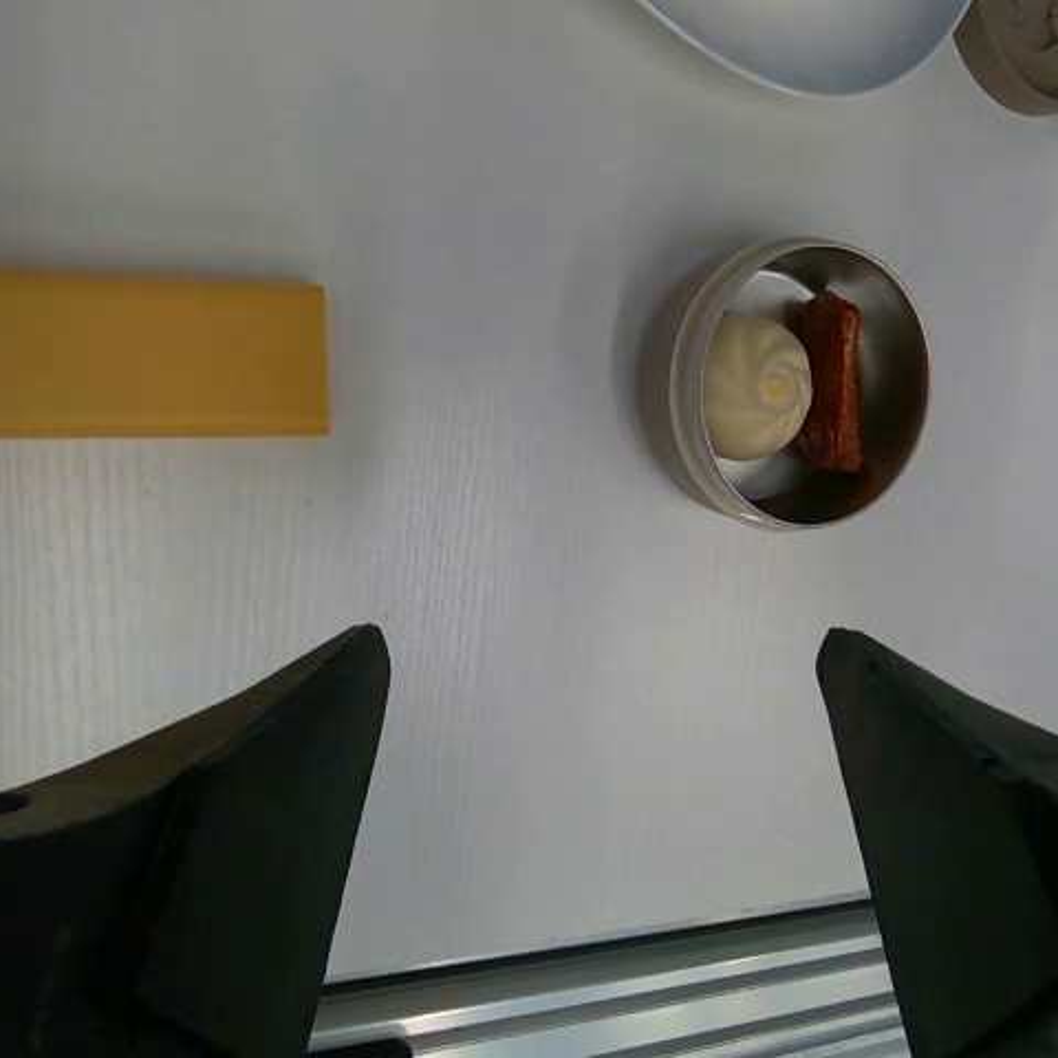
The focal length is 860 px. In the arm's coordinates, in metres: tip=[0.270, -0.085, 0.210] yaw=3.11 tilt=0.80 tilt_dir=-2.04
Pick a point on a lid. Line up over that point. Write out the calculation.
Lid: at (1045, 56)
Where the gripper would land: (407, 509)
Error right in the picture ≈ 0.303 m
Error up in the picture ≈ 0.208 m
Picture right, in the arm's axes = (cos(yaw), sin(yaw)) = (cos(3.11), sin(3.11)) = (-1.000, 0.032)
Picture up, in the arm's axes = (-sin(yaw), cos(yaw)) = (-0.032, -1.000)
Move = error right · picture right + error up · picture up = 0.303 · (-1.000, 0.032) + 0.208 · (-0.032, -1.000) = (-0.310, -0.198) m
New position = tip + move = (0.270, -0.085) + (-0.310, -0.198) = (-0.040, -0.283) m
Distance to move = √((-0.310)² + (-0.198)²) = 0.368 m
Lined up to begin with (within 0.02 m)? 0.368 ≥ 0.02, so no
